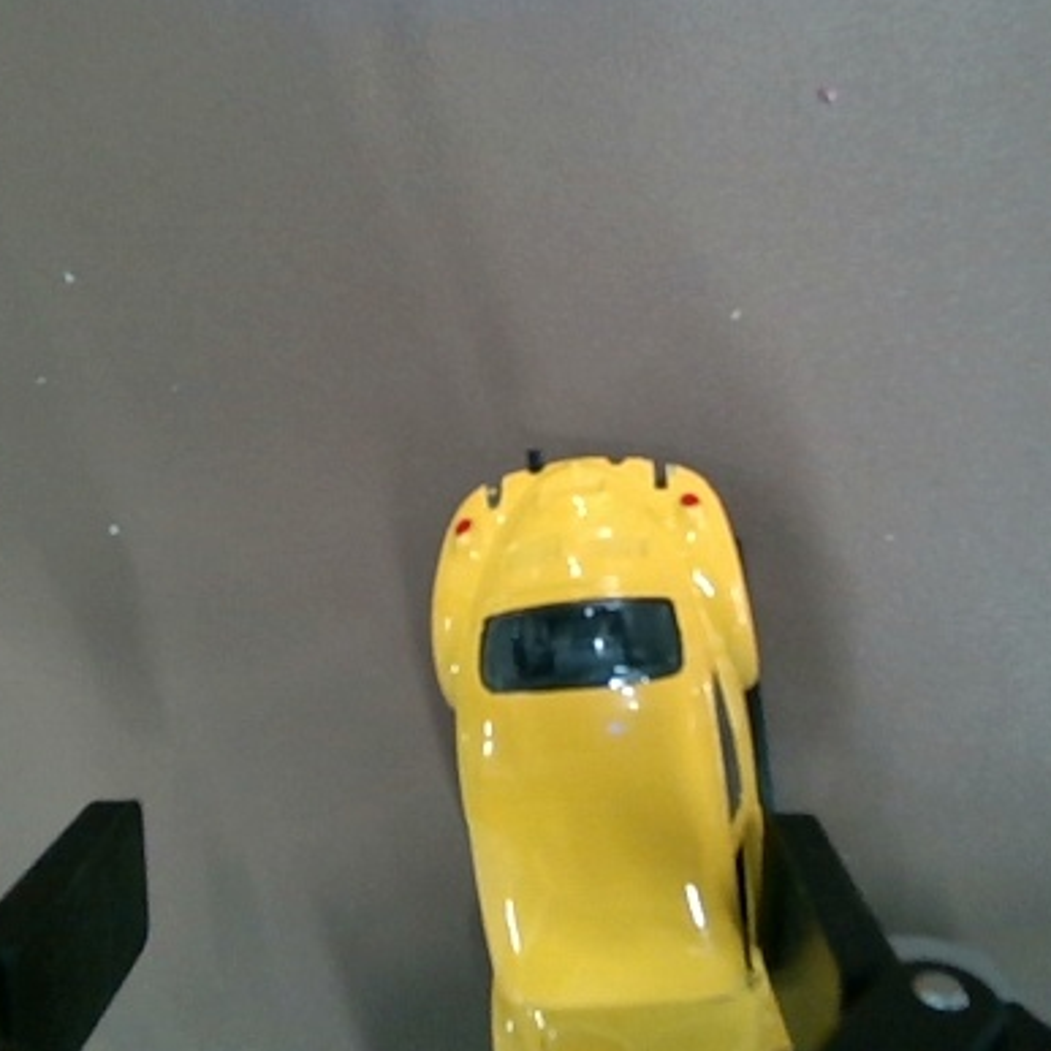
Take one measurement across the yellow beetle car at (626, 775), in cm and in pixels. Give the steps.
Actual size ~ 4.0 cm
Endpoints: (464, 789), (756, 765)
Apparent size = sqrt((756 - 464)**2 + (789 - 765)**2) = 293 px
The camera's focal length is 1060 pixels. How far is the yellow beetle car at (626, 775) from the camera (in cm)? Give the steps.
Depth = focal length * actual size / apparent size = 1060 * 4.0 / 293 = 14.5 cm
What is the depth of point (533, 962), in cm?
14.0
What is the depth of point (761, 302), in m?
0.153
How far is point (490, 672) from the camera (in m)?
0.140
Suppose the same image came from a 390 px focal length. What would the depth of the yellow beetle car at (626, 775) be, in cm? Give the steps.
Depth = focal length * actual size / apparent size = 390 * 4.0 / 293 = 5.3 cm
